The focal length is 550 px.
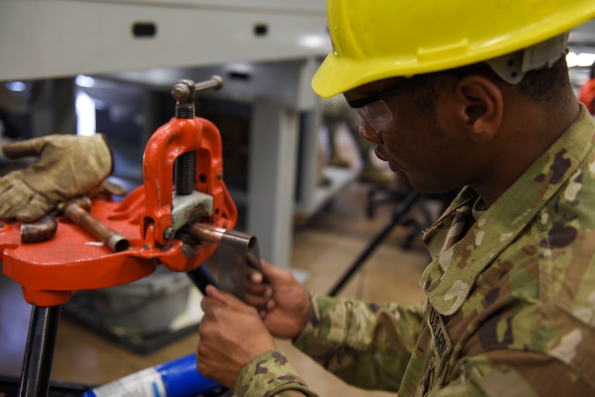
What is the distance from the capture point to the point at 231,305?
2.69ft

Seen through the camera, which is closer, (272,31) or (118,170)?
(272,31)

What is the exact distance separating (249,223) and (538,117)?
1.75 meters

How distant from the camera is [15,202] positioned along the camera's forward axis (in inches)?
31.9

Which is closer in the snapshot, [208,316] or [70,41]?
[208,316]

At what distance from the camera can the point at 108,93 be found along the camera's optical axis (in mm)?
3107

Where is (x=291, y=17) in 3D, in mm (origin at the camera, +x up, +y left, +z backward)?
(594, 21, -1790)

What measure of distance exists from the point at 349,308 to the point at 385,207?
9.29 ft

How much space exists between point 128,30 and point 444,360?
35.3 inches

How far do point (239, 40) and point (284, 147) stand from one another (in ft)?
2.23

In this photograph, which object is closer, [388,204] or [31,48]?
[31,48]

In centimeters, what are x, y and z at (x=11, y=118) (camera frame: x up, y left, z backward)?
(51, 182, -346)

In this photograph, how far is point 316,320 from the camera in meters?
0.94

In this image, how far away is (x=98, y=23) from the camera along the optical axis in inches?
41.4

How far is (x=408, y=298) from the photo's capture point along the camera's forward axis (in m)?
2.40

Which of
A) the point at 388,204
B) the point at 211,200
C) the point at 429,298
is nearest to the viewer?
the point at 429,298

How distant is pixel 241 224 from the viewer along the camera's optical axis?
118 inches

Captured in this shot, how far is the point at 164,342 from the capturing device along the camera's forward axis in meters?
1.91

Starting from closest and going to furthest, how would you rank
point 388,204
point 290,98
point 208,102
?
point 290,98 < point 208,102 < point 388,204

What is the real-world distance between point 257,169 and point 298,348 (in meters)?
1.29

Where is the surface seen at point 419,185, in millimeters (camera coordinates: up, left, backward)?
(17, -156, -701)

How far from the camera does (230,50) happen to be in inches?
58.7

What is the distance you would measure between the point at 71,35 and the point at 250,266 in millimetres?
539
